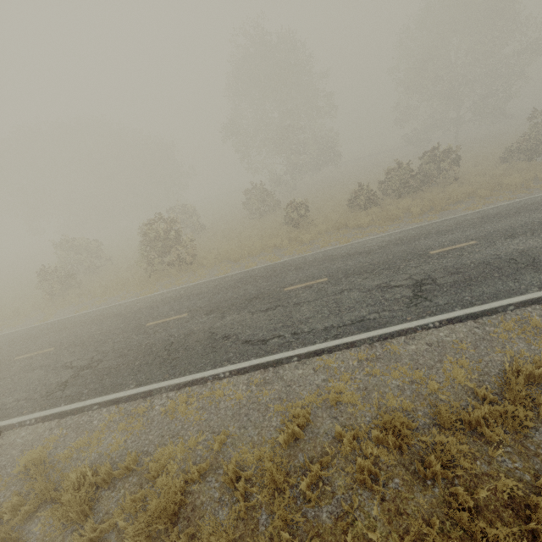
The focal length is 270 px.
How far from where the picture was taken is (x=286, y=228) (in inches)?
769

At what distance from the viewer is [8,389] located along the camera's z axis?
9391 millimetres

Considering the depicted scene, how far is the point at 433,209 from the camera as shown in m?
16.0

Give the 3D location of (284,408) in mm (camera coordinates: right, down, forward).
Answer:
(312, 3073, 6051)

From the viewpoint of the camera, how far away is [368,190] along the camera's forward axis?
1805 cm

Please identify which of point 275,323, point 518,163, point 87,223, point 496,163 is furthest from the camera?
point 87,223

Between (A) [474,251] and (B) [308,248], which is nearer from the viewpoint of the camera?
(A) [474,251]

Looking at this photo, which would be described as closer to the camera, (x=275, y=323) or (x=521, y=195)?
(x=275, y=323)

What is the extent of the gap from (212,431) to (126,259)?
73.5 ft

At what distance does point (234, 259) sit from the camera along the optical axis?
53.4ft

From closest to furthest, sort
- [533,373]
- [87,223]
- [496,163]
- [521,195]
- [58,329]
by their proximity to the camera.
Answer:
[533,373]
[58,329]
[521,195]
[496,163]
[87,223]

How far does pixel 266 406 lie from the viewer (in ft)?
20.9

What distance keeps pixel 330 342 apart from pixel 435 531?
4.12 meters

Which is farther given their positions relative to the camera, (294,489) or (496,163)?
(496,163)

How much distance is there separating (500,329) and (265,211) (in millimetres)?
21915

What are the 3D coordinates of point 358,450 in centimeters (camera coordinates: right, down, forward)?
(159, 326, 493)

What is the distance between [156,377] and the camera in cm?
807

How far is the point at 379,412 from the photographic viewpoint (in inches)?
213

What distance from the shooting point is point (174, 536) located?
4.42 m

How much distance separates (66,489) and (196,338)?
4671 millimetres
